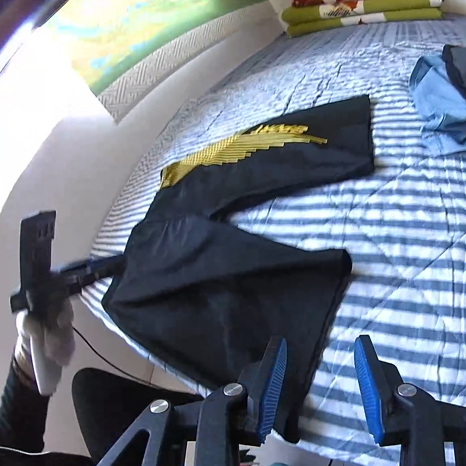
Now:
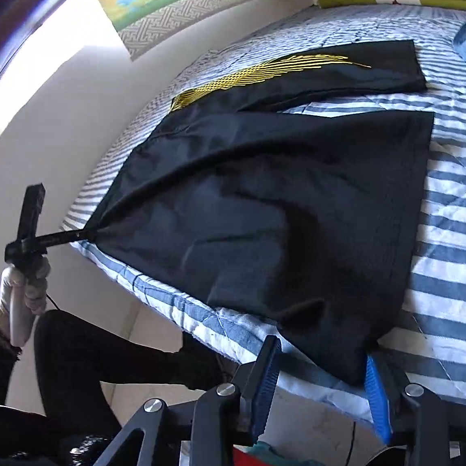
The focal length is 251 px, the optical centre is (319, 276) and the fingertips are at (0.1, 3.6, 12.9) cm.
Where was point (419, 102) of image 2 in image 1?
[365, 190]
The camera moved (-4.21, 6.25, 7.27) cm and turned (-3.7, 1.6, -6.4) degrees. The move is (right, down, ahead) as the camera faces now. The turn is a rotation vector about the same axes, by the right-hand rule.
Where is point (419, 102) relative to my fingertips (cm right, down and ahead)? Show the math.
Same point in image 1: (365, 190)
Lens distortion: too large to triangulate
Depth by eye ≈ 18.6 cm
Right of the camera ≈ 9.8 cm
Down from the camera ≈ -16.9 cm
Offset = (right, down, depth) - fingertips = (9.8, -16.9, 18.6) - (0.1, 3.6, 12.9) = (9.7, -20.5, 5.7) cm
Between the fingers? no
